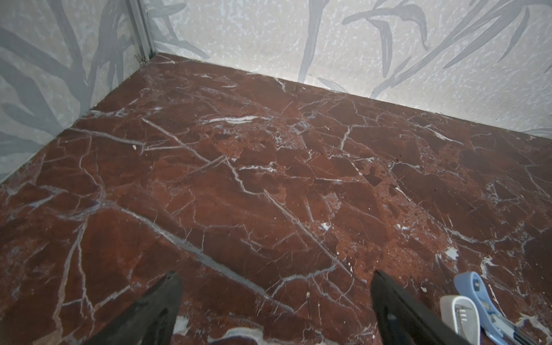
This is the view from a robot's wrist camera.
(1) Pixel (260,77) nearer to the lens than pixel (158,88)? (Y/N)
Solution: N
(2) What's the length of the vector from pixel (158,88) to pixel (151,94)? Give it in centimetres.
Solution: About 2.2 cm
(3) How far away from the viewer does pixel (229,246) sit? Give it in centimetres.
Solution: About 21.3 cm
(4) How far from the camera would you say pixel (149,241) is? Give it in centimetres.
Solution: About 20.2 cm
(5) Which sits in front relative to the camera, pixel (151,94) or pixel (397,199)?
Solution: Pixel (397,199)
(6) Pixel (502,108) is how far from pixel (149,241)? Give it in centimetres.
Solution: About 86.2 cm
